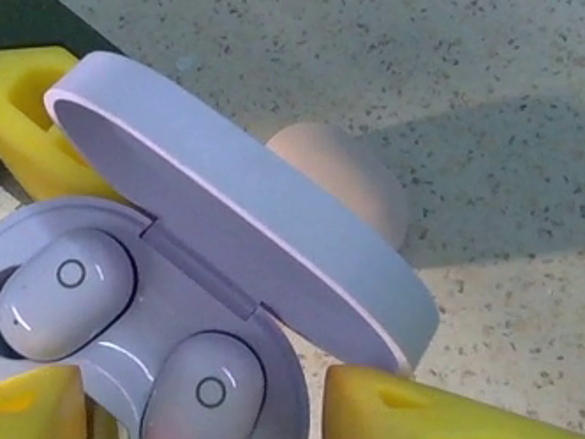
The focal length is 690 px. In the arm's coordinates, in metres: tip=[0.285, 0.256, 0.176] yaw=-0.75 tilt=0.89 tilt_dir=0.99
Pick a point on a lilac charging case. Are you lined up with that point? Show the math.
Lilac charging case: pixel (244, 247)
Going straight down, the gripper lands at: (205, 401)
Gap right in the picture ≈ 0.006 m
Gap up in the picture ≈ 0.020 m
Picture right, in the arm's axes = (cos(yaw), sin(yaw)) = (cos(-0.75), sin(-0.75)) = (0.732, -0.682)
Picture up, in the arm's axes = (-sin(yaw), cos(yaw)) = (0.682, 0.732)
Move = gap right × picture right + gap up × picture up = 0.006 × (0.732, -0.682) + 0.020 × (0.682, 0.732) = (0.018, 0.011) m
Goal = tip + move = (0.285, 0.256) + (0.018, 0.011) = (0.303, 0.267) m
Distance to move = √(0.018² + 0.011²) = 0.021 m
Lined up (within 0.02 m)? 0.021 ≥ 0.02, so no
